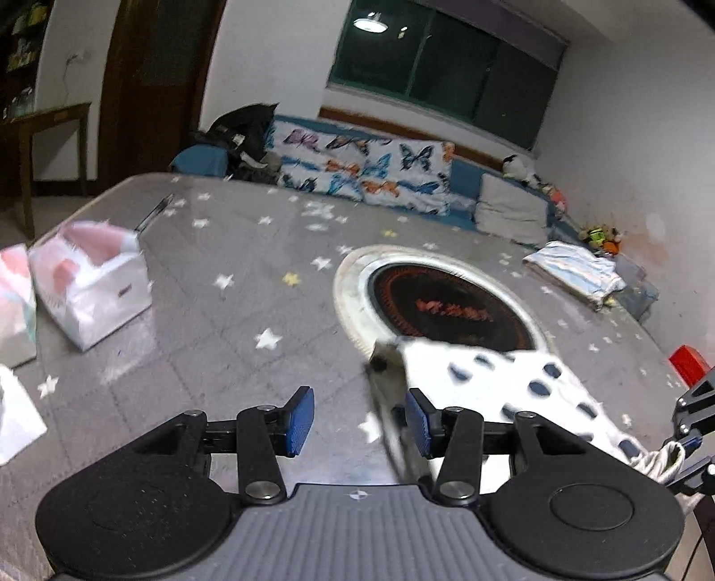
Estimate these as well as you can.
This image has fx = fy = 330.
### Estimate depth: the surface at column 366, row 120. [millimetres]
Around 2115 millimetres.

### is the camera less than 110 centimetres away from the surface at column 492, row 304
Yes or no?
yes

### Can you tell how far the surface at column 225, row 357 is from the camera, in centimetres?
The camera is 25.3 centimetres from the surface at column 225, row 357.

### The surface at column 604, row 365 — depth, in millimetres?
It's roughly 408 millimetres from the lens.

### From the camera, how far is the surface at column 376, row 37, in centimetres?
I'd say 197.7 centimetres.

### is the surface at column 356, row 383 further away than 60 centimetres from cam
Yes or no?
no

